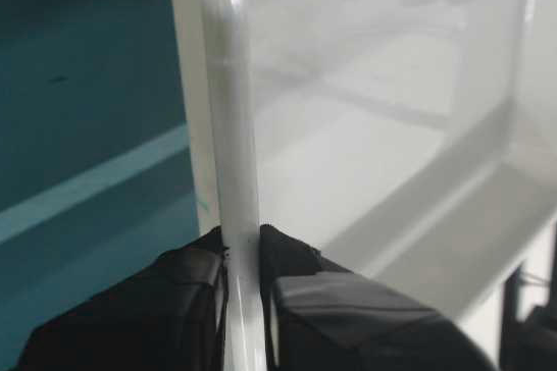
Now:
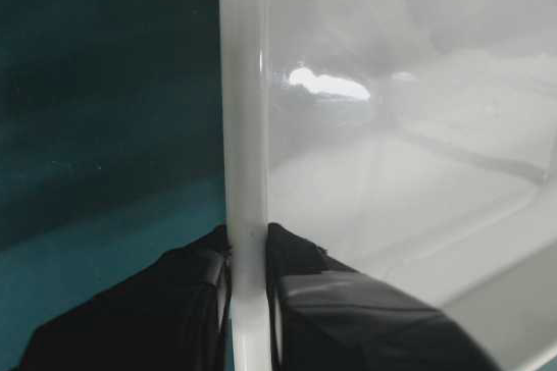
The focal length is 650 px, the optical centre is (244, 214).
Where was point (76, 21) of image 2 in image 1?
out of view
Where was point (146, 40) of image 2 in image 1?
out of view
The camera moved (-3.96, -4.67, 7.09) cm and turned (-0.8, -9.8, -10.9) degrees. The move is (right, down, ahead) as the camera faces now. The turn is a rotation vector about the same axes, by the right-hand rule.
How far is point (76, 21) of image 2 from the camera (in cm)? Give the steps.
Match in image 1: out of view, so can't triangulate
Depth by eye ≈ 14.0 cm
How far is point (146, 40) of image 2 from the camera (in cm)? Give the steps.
Match in image 1: out of view, so can't triangulate
Depth by eye ≈ 14.8 cm
